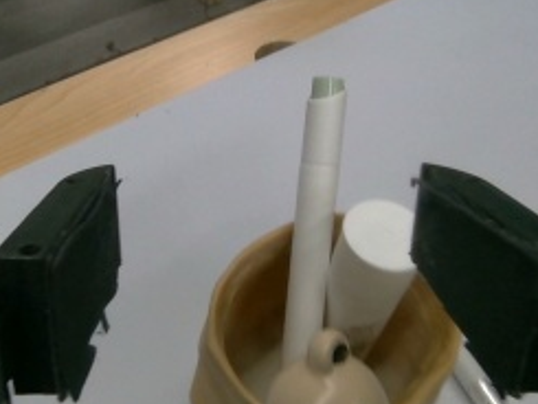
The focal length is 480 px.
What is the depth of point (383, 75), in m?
0.350
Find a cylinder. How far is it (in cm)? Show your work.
Location: (370, 268)
Edges: (331, 263), (408, 288)
Size in pixels = sqrt((408 - 331)^2 + (288 - 263)^2) = 81 px
True size ≈ 2.2 cm
Depth = focal length * true size / size in pixels = 480 * 2.2 / 81 = 13.0 cm
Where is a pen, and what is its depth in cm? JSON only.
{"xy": [317, 225], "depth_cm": 15.0}
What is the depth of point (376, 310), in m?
0.143
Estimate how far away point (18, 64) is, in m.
1.457
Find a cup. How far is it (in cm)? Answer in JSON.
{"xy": [323, 343], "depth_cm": 10.3}
